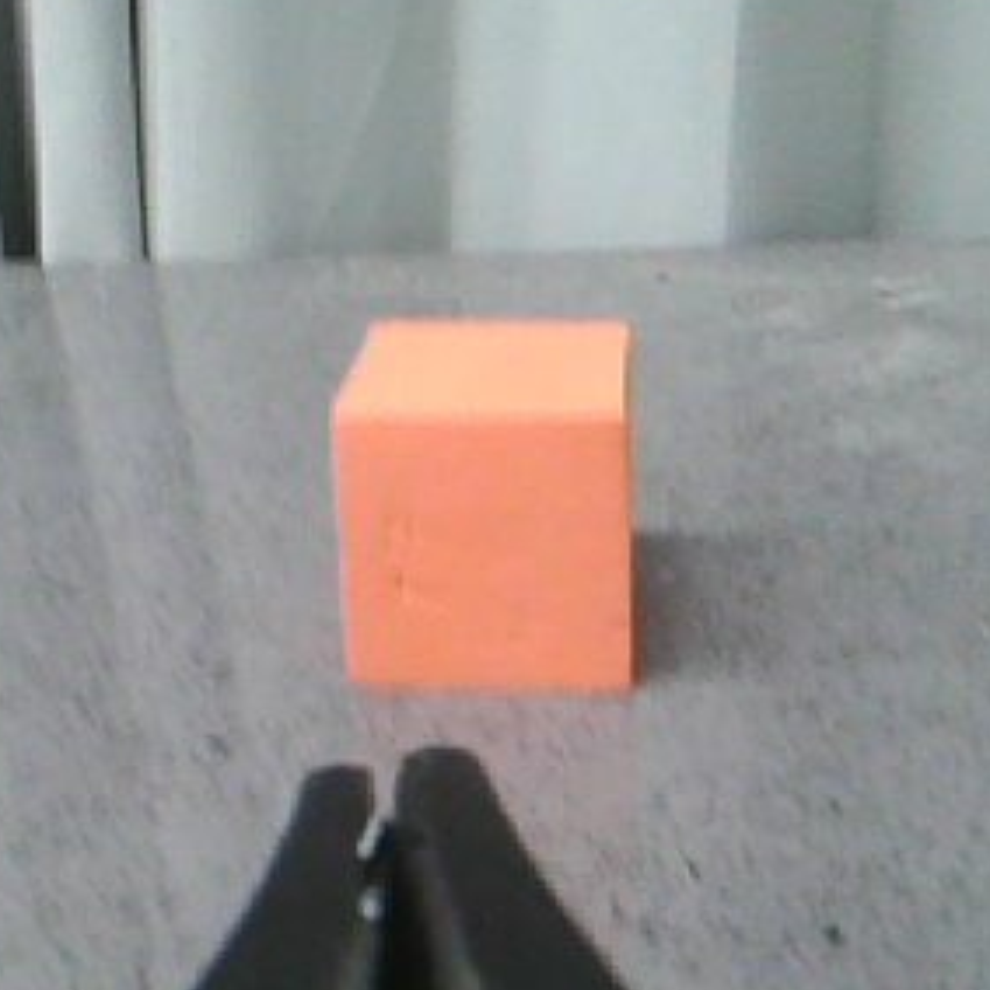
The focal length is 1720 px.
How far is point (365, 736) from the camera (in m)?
0.35
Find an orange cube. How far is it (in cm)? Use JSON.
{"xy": [477, 425], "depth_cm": 34.3}
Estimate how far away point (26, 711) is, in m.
0.36
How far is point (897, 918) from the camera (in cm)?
28.6
